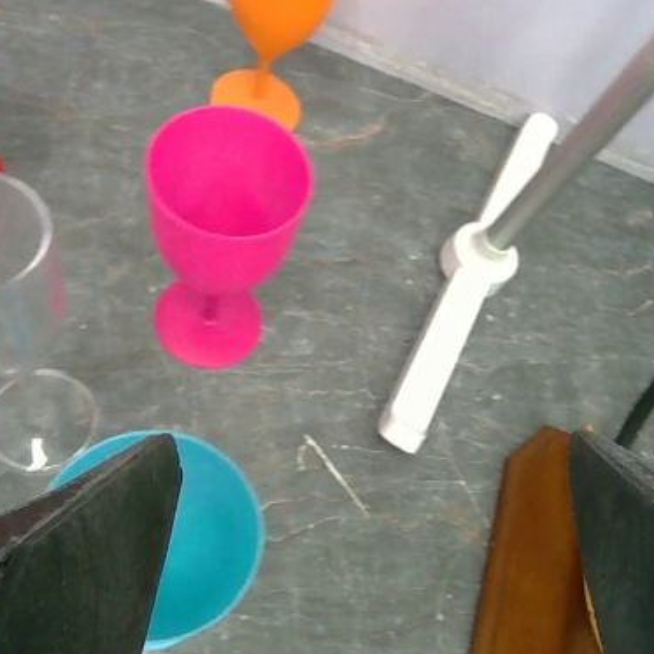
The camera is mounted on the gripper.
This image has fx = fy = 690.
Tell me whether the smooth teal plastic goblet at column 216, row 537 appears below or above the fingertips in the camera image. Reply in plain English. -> In the camera image, the smooth teal plastic goblet at column 216, row 537 is below the fingertips.
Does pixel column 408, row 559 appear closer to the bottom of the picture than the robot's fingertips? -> yes
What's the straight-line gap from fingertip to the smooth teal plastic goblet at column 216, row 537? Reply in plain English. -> approx 16.7 centimetres
